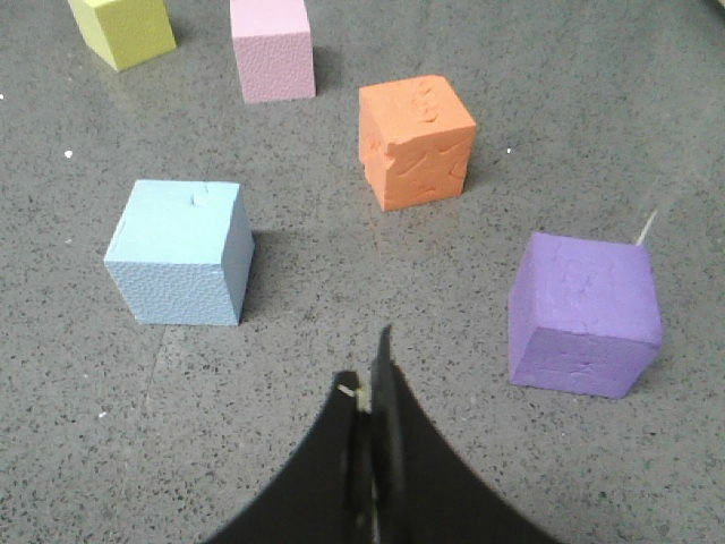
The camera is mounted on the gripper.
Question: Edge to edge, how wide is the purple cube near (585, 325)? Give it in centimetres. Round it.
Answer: 8 cm

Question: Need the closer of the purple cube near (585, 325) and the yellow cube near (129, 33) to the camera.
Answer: the purple cube

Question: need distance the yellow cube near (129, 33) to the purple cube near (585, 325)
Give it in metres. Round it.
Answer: 0.44 m

